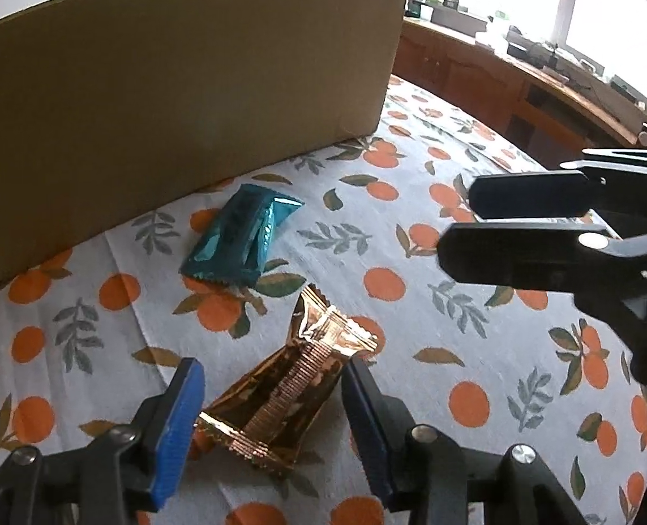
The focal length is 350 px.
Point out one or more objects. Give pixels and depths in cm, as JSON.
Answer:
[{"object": "gold snack packet", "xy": [288, 390], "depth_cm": 10.8}, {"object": "teal packet", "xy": [243, 237], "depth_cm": 15.5}]

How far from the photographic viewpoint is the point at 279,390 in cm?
10.7

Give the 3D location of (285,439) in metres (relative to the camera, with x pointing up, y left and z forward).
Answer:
(-0.057, 0.011, 0.102)

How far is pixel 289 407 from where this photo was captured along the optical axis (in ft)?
0.349

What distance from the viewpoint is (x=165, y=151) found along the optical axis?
0.501ft

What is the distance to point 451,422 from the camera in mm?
122

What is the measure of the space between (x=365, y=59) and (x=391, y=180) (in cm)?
8.4

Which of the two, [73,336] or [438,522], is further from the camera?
[73,336]

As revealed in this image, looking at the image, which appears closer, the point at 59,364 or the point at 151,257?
the point at 59,364

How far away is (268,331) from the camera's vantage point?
0.449 feet

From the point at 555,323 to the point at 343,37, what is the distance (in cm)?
20.4

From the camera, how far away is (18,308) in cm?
11.6

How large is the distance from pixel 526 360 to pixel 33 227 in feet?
0.812

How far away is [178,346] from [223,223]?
0.064 meters

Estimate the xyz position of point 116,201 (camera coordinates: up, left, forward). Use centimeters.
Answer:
(3.2, 10.2, 15.0)

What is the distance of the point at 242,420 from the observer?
0.331ft

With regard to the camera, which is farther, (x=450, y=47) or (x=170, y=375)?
(x=450, y=47)

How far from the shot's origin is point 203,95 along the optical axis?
0.478 ft
